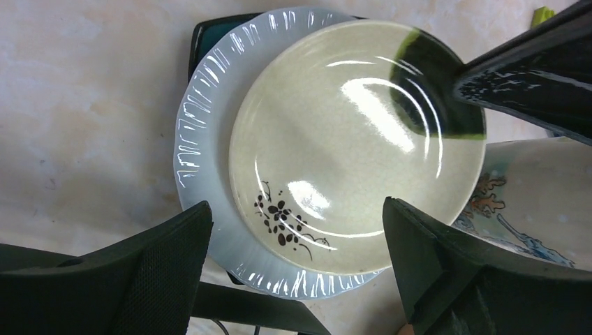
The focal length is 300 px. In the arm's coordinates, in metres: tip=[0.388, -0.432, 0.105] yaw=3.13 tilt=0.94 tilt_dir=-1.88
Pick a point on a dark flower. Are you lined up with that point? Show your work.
Dark flower: pixel (281, 239)
Going straight down, the gripper lands at: (280, 200)
Error right in the image ≈ 0.000 m
Error up in the image ≈ -0.022 m
Image right, in the arm's axes = (cos(yaw), sin(yaw)) = (cos(3.13), sin(3.13)) = (-1.000, 0.012)
Image up, in the arm's axes = (-sin(yaw), cos(yaw)) = (-0.012, -1.000)
Move = error right * image right + error up * image up = 0.000 * (-1.000, 0.012) + (-0.022) * (-0.012, -1.000) = (0.000, 0.022) m
Target = tip + move = (0.388, -0.432) + (0.000, 0.022) = (0.388, -0.410) m
Distance to move = sqrt(0.000^2 + 0.022^2) = 0.022 m
Lined up (within 0.02 m)? 0.022 >= 0.02, so no
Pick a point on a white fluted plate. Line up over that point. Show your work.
White fluted plate: pixel (209, 139)
Going straight down, the gripper lands at: (280, 200)
Error right in the image ≈ -0.040 m
Error up in the image ≈ 0.035 m
Image right, in the arm's axes = (cos(yaw), sin(yaw)) = (cos(3.13), sin(3.13)) = (-1.000, 0.012)
Image up, in the arm's axes = (-sin(yaw), cos(yaw)) = (-0.012, -1.000)
Move = error right * image right + error up * image up = -0.040 * (-1.000, 0.012) + 0.035 * (-0.012, -1.000) = (0.040, -0.035) m
Target = tip + move = (0.388, -0.432) + (0.040, -0.035) = (0.428, -0.467) m
Distance to move = sqrt(0.040^2 + (-0.035)^2) = 0.053 m
Lined up before moving (within 0.02 m)? 0.053 >= 0.02, so no
